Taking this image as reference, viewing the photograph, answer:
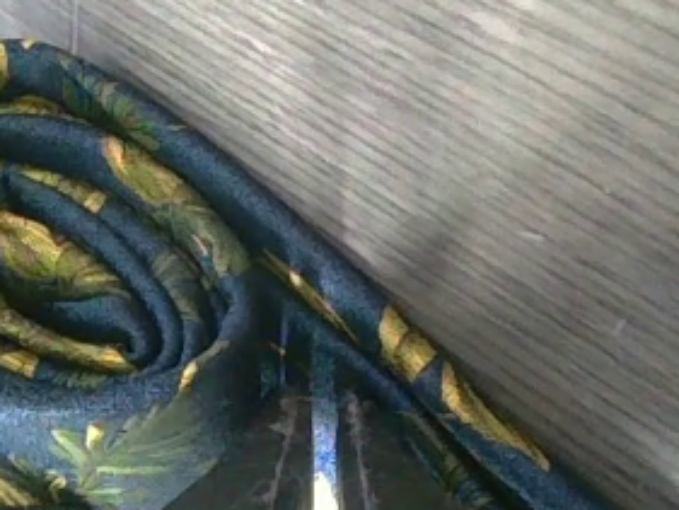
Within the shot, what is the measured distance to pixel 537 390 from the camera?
12.2cm

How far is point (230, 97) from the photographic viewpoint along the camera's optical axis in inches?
5.17

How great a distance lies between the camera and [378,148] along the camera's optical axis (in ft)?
0.38

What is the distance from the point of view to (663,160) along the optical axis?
0.09 metres

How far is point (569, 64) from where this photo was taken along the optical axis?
91 millimetres

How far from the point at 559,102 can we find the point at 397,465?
0.04 meters

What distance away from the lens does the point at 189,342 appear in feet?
0.43

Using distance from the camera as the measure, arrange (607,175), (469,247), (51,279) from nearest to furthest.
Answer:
(607,175)
(469,247)
(51,279)

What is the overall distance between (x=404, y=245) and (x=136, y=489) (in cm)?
4.7

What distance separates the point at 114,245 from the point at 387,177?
0.04 metres

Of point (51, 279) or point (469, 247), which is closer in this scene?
point (469, 247)

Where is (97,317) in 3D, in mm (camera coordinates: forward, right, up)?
(137, -32, -8)

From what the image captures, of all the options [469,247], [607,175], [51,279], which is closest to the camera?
[607,175]

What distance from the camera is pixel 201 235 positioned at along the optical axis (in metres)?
0.14

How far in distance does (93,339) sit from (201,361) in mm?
19

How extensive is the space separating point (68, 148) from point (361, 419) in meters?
0.05

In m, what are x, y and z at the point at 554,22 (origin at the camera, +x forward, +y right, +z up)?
(0.089, 0.018, 0.020)

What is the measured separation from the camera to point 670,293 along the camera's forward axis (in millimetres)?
98

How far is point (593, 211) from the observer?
0.10m

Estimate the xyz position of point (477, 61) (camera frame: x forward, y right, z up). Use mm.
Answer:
(98, 13, 18)

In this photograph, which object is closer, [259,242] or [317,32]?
[317,32]

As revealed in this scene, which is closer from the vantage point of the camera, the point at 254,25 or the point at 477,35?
the point at 477,35
